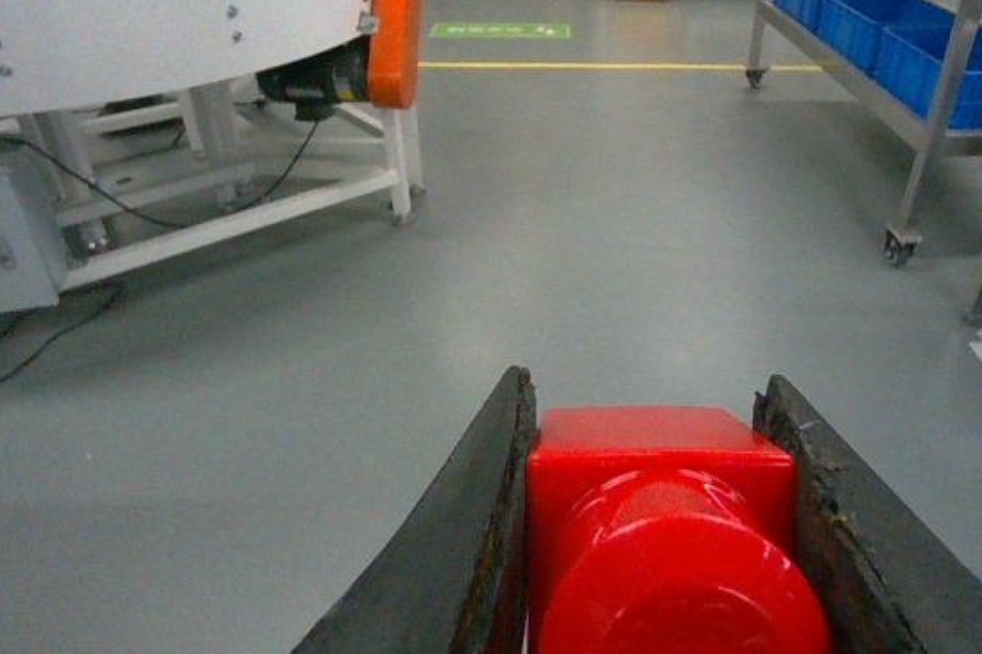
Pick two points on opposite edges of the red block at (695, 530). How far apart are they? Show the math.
True span ≈ 3.0 cm
Endpoints: (531, 530), (792, 530)
Span in the image = 792 - 531 = 261 px
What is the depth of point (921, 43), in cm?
219.0
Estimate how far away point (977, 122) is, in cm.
185.8
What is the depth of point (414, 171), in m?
2.326
